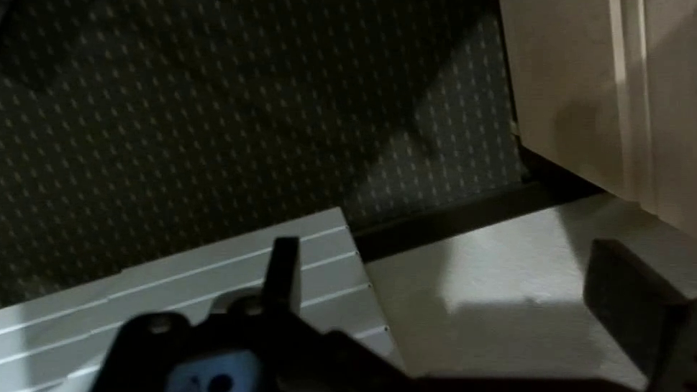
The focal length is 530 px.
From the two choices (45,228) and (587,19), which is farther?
(45,228)

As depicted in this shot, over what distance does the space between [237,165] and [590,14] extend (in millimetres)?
568

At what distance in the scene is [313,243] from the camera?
0.637 metres

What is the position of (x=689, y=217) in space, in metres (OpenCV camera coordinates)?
(0.301, 0.019, 0.466)

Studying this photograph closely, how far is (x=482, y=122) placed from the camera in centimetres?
90.8

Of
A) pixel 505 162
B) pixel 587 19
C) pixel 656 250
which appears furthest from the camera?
pixel 505 162

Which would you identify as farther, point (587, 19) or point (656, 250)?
point (656, 250)

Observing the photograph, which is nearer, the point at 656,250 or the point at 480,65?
the point at 656,250

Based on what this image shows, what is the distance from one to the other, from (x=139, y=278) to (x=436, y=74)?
1.808 feet

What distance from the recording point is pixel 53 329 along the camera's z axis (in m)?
0.601

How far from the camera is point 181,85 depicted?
2.728 feet

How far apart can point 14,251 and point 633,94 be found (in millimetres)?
934

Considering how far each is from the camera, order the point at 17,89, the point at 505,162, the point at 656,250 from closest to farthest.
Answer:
the point at 656,250
the point at 17,89
the point at 505,162

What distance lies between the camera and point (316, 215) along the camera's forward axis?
28.33 inches

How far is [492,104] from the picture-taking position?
0.900 metres

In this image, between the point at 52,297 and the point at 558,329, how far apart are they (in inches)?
24.52

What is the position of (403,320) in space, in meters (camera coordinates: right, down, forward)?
(0.069, 0.158, 0.668)

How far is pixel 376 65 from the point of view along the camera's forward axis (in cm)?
85.5

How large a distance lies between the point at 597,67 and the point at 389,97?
376 mm

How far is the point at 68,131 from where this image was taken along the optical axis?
2.740 ft

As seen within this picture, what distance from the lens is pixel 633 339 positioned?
13.6cm

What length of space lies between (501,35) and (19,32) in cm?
74.1

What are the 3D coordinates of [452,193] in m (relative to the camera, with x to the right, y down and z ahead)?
(0.187, -0.005, 0.945)
